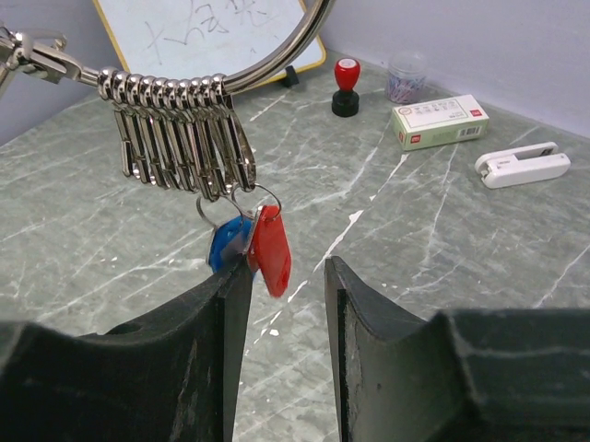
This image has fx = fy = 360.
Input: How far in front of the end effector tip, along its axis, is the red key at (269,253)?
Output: 0.7cm
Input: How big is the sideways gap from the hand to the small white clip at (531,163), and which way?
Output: 27.5cm right
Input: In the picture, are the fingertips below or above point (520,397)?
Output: above
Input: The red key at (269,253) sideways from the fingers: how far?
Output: 1.1cm left
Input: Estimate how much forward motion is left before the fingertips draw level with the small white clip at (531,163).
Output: 24.0cm
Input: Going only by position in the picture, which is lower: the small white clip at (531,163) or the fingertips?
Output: the fingertips
